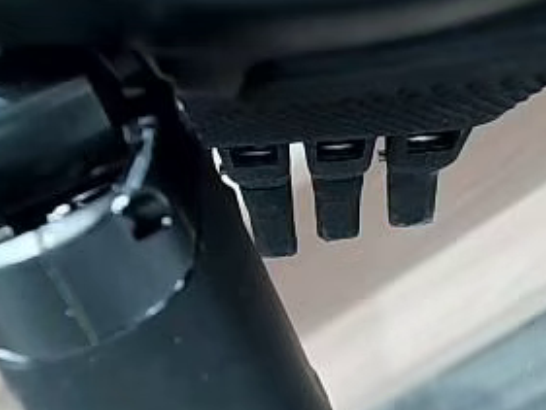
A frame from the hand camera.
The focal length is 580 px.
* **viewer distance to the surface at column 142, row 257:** 6.3 cm
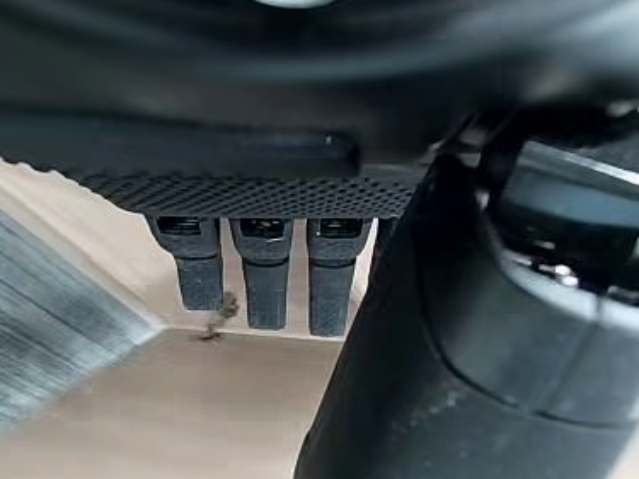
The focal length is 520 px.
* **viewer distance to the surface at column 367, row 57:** 5.0 cm
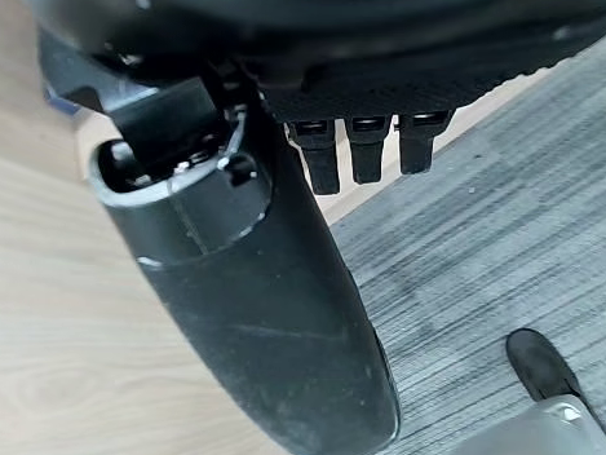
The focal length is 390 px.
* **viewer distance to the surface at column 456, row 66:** 5.9 cm
